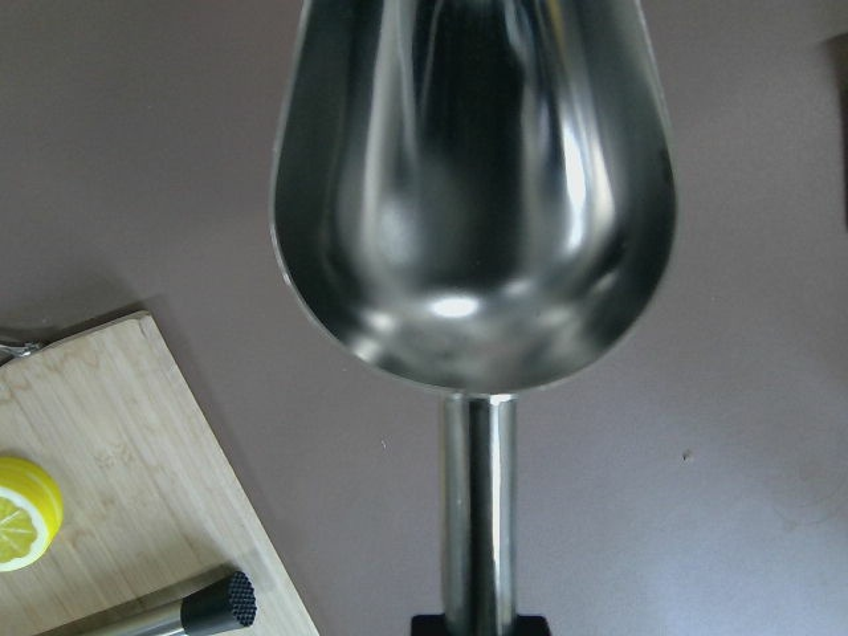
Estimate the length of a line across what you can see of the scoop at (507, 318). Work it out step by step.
True span ≈ 7.0 cm
Edges: (314, 318), (635, 318)
Span in pixels = 635 − 314 = 321 px
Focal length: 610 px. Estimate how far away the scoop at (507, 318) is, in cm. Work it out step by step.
Distance from the camera = focal length × true span / span in pixels = 610 × 7.0 / 321 = 13.3 cm
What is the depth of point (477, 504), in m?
0.110
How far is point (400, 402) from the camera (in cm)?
37.0
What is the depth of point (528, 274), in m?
0.130
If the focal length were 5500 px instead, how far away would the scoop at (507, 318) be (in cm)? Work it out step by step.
Distance from the camera = focal length × true span / span in pixels = 5500 × 7.0 / 321 = 119.9 cm
